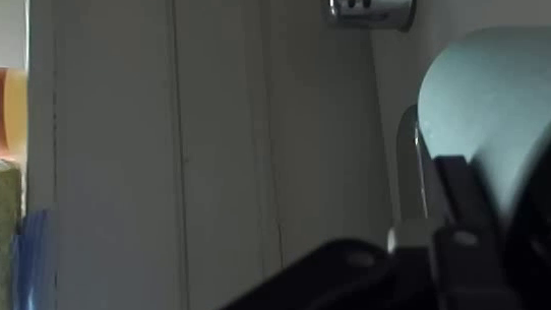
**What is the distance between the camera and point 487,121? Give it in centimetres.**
The camera is 15.7cm from point 487,121.

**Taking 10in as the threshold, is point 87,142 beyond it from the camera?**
yes

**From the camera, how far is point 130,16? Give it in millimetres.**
About 592mm from the camera.

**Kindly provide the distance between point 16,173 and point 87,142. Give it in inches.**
approx 2.1in

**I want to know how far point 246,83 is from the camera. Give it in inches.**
Somewhere near 23.1in.

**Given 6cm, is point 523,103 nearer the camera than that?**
no

